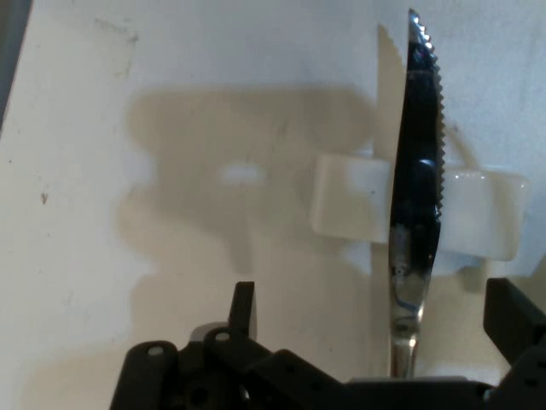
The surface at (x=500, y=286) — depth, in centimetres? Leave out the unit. 15.8
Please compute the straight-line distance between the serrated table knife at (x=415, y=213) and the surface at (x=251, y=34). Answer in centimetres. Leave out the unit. 9.4
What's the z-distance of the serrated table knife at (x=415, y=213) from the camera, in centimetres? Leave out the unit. 18.8
